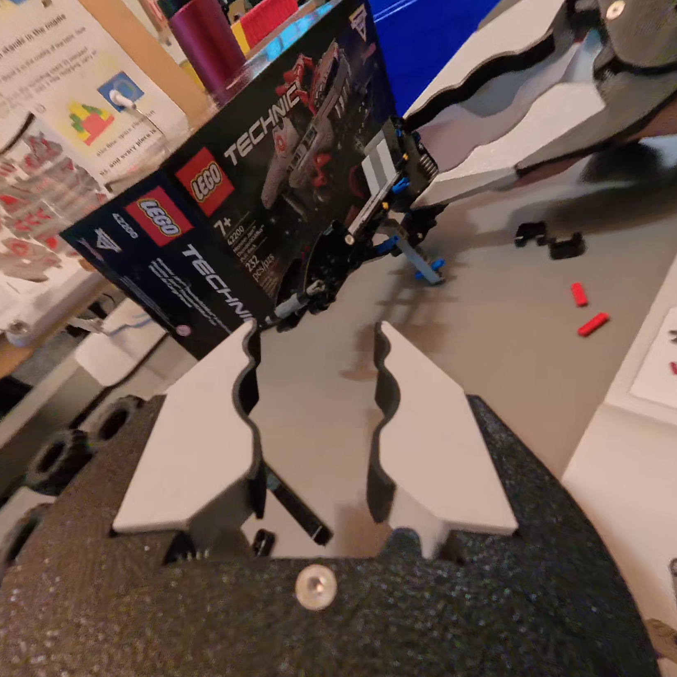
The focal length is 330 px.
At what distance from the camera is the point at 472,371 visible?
0.620 ft

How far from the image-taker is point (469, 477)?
71 mm

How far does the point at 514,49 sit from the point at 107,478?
10.41 inches

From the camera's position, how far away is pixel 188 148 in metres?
0.204

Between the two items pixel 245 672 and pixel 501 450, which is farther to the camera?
pixel 501 450

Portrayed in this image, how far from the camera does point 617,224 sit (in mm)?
213

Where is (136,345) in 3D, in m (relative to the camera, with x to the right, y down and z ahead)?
(-0.233, 0.010, 0.368)

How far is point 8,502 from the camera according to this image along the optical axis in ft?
0.925

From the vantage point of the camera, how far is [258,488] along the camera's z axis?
0.072m

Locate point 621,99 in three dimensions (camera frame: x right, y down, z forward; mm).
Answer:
(129, -108, 169)

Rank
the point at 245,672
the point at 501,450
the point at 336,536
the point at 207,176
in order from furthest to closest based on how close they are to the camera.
the point at 207,176 → the point at 336,536 → the point at 501,450 → the point at 245,672

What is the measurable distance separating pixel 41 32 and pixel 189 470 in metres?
0.403

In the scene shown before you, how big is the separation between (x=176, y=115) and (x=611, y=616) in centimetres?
41.1

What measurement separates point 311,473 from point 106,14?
42.0 cm

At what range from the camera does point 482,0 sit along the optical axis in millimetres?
335

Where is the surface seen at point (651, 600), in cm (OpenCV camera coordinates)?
(9.6, 8.1, 10.3)

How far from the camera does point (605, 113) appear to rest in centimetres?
17.3

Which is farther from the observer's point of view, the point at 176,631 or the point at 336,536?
the point at 336,536

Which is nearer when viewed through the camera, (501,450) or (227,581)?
(227,581)

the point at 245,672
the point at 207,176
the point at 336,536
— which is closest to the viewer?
the point at 245,672

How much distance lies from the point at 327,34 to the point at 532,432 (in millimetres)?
322

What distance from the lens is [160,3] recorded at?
36.1 cm

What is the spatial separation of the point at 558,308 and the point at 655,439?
85 millimetres
